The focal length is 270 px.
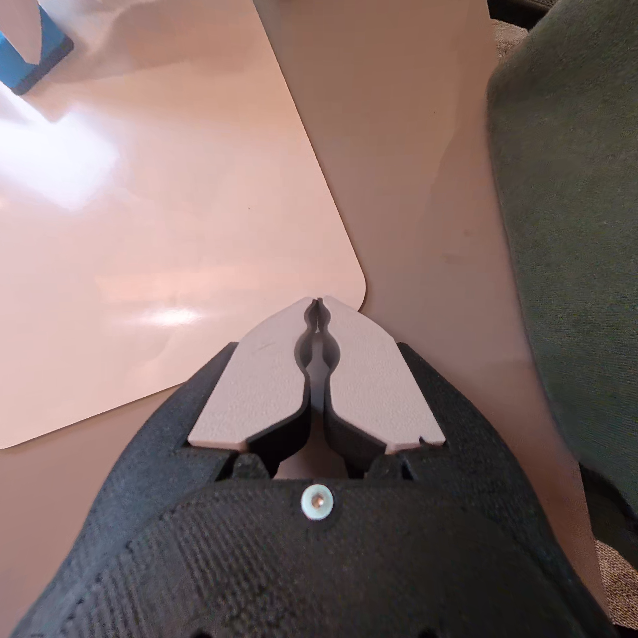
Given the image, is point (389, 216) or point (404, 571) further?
point (389, 216)

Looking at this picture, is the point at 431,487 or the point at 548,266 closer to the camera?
the point at 431,487

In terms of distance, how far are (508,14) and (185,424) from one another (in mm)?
406

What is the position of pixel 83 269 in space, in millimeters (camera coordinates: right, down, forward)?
(-137, -29, 155)

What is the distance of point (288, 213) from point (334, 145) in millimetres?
51

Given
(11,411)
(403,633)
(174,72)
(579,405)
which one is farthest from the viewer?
(174,72)

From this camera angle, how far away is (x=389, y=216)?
0.15 meters

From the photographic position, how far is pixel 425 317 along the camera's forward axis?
14.7cm

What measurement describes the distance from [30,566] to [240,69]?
302mm

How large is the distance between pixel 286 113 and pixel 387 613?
0.21 metres

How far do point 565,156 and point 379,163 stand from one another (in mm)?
87

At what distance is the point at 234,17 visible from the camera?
6.77 inches

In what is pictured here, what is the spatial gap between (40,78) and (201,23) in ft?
0.36

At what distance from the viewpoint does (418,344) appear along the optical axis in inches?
5.72

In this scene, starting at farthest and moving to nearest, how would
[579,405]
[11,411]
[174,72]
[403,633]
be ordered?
[174,72] → [11,411] → [579,405] → [403,633]

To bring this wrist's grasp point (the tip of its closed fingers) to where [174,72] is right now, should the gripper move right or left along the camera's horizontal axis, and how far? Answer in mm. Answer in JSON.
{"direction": "left", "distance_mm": 91}

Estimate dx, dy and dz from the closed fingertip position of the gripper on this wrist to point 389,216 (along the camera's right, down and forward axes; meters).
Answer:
(0.041, -0.050, 0.010)

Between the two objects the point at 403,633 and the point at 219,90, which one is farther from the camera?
the point at 219,90

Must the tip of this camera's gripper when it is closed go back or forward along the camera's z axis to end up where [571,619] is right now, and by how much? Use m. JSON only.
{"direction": "back", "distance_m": 0.106}

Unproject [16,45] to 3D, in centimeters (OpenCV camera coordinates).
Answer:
(-16.8, -15.2, 14.9)

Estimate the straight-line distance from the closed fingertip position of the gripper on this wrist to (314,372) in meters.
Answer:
0.04

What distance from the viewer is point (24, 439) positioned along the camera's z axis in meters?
0.14

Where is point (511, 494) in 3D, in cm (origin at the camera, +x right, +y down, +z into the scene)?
(3.9, 3.6, 5.5)

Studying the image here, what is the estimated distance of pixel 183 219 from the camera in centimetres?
15.7

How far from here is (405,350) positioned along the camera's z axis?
0.09 metres

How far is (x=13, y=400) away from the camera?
14.8cm

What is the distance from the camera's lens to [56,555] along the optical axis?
5.44 inches
